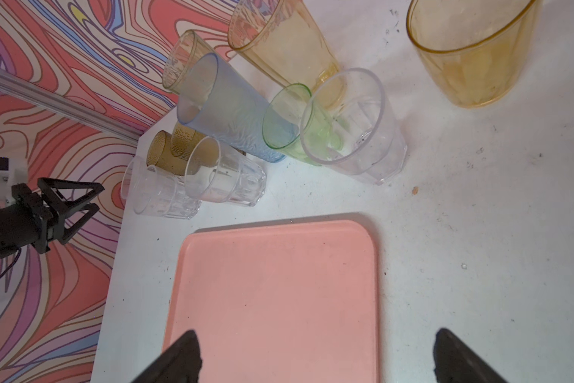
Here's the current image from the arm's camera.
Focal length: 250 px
After a horizontal flip of this photo, the amber tumbler seen at (457, 52) would be on which side of the gripper: right or left?

Left.

Compared with the left side of the image, does the right side show less or more of the amber tumbler seen at (457, 52)?

More.

